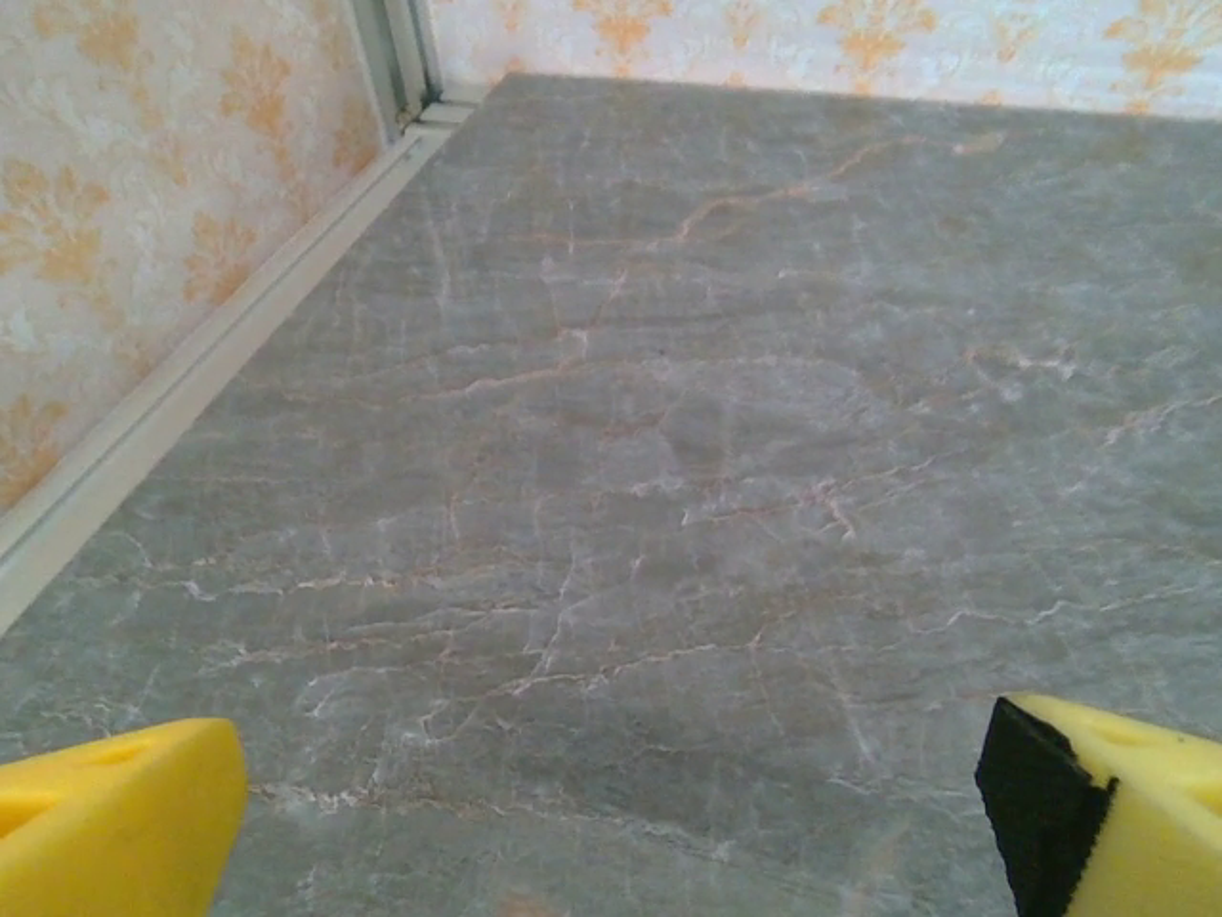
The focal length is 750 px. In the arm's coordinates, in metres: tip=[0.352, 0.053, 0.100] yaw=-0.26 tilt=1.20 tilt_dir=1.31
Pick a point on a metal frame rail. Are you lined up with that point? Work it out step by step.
Metal frame rail: pixel (172, 392)
Where the gripper would land, going straight down: (621, 910)
Error right in the image ≈ -0.176 m
Error up in the image ≈ 0.182 m
Image right, in the arm's axes = (cos(yaw), sin(yaw)) = (cos(-0.26), sin(-0.26)) = (0.966, -0.257)
Image up, in the arm's axes = (-sin(yaw), cos(yaw)) = (0.257, 0.966)
Move = error right × image right + error up × image up = -0.176 × (0.966, -0.257) + 0.182 × (0.257, 0.966) = (-0.123, 0.221) m
Target = tip + move = (0.352, 0.053) + (-0.123, 0.221) = (0.229, 0.274) m
Distance to move = √((-0.123)² + 0.221²) = 0.253 m
Lined up (within 0.02 m)? 0.253 ≥ 0.02, so no
